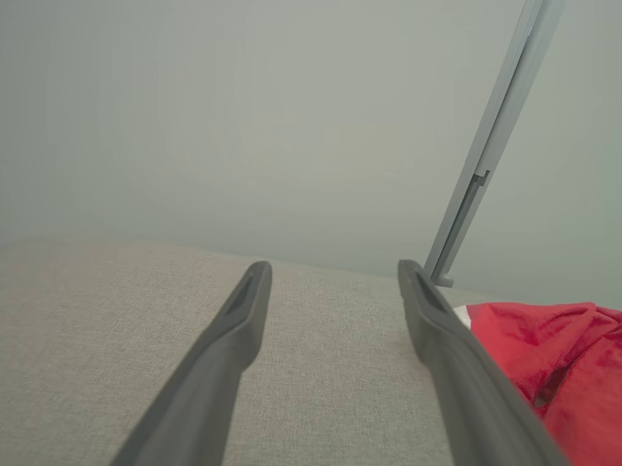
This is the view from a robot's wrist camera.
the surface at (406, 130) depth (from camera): 61 cm
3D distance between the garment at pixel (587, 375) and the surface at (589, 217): 66 cm
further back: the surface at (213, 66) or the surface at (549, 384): the surface at (213, 66)
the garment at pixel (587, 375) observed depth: 21 cm
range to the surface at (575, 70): 56 cm
